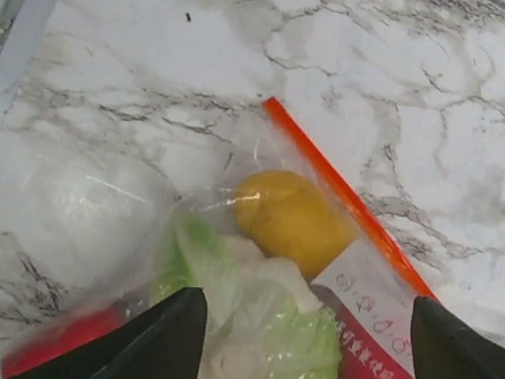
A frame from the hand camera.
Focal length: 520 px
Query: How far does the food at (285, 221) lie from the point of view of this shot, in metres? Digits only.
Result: 0.32
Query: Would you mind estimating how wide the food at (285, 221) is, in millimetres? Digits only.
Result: 74
